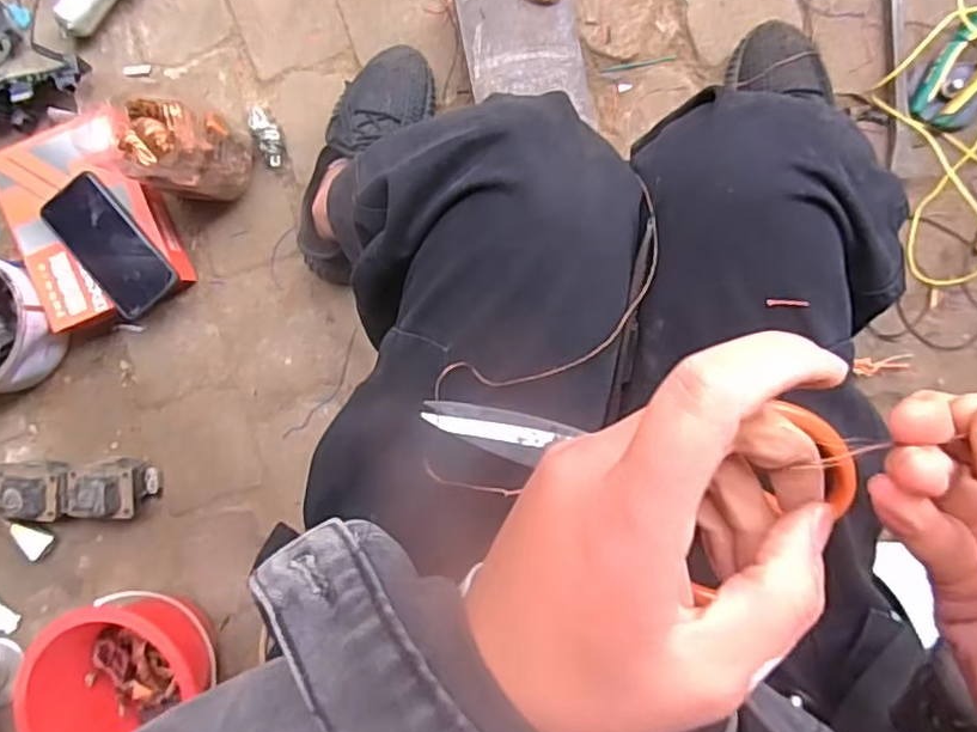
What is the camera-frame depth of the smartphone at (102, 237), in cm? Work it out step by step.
Opposite edges: (64, 188), (157, 305)
Physical span across the view ~ 16.1 cm
Span in pixels = sqrt((157 - 64)**2 + (305 - 188)**2) = 149 px
Focal length ~ 700 px
Distance = focal length * physical span / span in pixels = 700 * 16.1 / 149 = 75.6 cm
